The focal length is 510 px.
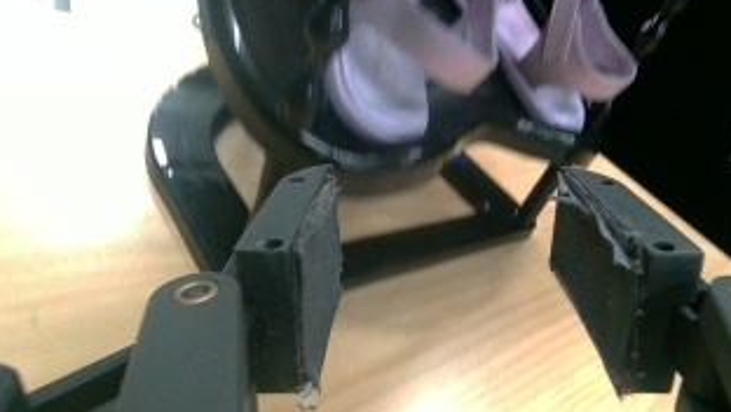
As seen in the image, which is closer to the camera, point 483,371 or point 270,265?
point 270,265

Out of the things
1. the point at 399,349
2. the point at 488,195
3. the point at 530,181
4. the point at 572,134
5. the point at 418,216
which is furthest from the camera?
the point at 530,181

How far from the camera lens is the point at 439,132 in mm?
241

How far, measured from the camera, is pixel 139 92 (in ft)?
1.233

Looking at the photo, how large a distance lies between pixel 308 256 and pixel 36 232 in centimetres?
22.5

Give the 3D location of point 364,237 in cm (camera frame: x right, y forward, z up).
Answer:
(0.0, 31.8, -2.0)

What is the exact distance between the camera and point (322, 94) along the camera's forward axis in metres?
0.204

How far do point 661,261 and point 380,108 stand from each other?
0.162m

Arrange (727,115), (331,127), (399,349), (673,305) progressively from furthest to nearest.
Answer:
(727,115) > (399,349) > (331,127) > (673,305)

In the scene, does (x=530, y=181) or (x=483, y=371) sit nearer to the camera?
(x=483, y=371)

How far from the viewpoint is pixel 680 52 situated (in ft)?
3.675

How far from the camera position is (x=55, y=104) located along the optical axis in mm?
334

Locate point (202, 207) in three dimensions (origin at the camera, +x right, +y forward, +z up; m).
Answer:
(-0.088, 0.289, -0.001)

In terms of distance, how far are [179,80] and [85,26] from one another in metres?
0.101

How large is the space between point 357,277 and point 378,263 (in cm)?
1.9

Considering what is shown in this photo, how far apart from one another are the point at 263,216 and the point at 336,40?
0.108 m

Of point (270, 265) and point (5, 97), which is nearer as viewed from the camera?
point (270, 265)

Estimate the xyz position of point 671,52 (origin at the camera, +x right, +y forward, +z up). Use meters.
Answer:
(0.721, 1.135, 0.363)

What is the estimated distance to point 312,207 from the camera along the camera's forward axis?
0.094 meters

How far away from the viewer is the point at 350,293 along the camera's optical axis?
0.294 metres

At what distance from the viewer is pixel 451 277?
338 millimetres

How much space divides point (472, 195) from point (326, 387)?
0.232 m

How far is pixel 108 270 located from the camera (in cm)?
25.2
